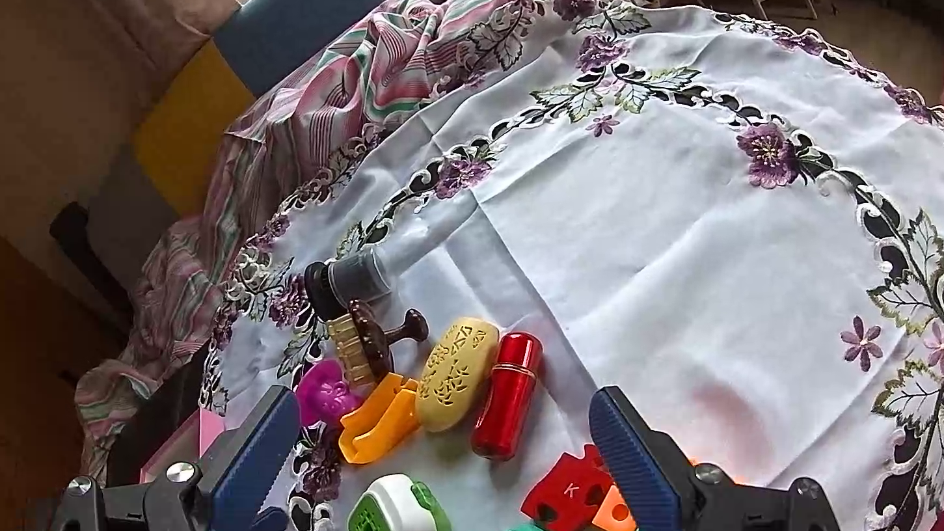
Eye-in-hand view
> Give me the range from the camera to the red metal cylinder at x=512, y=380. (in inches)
8.2 in
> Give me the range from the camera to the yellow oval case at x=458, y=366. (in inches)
9.1 in
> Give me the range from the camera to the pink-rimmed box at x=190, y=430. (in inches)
14.1 in
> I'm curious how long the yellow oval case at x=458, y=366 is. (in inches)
2.9 in
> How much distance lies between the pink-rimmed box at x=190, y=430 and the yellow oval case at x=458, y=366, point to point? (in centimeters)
34.0 cm
